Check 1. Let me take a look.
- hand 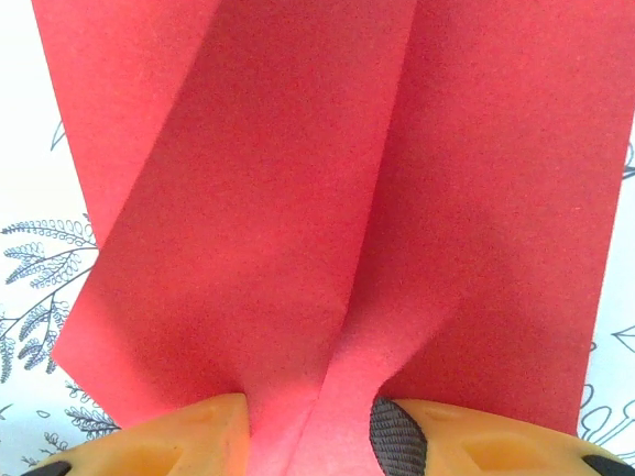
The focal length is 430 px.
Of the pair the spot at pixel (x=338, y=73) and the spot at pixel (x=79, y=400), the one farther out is the spot at pixel (x=79, y=400).
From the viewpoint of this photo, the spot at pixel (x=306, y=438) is 9.4 centimetres away.
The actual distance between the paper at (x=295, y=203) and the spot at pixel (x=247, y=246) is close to 1.3 centimetres.
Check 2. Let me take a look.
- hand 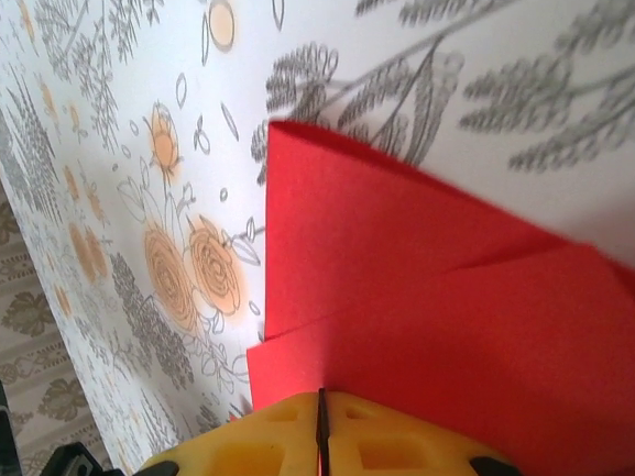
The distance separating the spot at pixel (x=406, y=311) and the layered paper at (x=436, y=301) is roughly 0.6 centimetres.
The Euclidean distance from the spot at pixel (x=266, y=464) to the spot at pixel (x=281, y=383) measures 3.9 centimetres.
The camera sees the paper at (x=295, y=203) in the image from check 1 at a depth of 7.5 centimetres.
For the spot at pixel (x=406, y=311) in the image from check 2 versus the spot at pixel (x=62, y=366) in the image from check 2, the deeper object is the spot at pixel (x=62, y=366) in the image from check 2.
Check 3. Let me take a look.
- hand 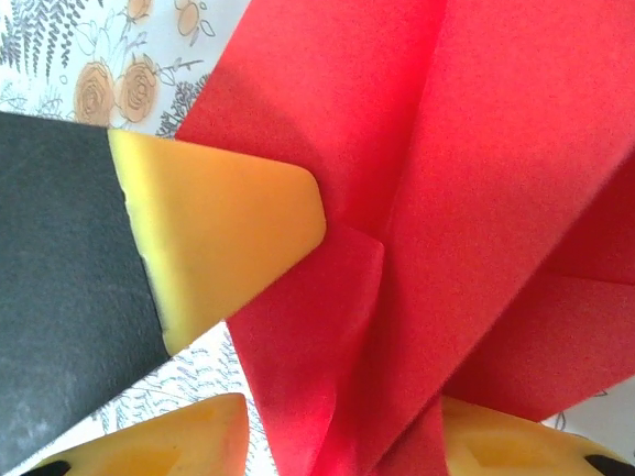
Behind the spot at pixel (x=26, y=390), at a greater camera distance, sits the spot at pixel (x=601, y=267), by 2.7 centimetres.
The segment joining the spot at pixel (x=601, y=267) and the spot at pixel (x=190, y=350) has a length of 14.5 centimetres.
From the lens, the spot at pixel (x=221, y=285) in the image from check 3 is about 7.0 centimetres away.
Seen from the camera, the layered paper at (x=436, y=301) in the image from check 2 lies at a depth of 6.4 centimetres.
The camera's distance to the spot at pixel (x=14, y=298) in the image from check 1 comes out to 10.6 centimetres.
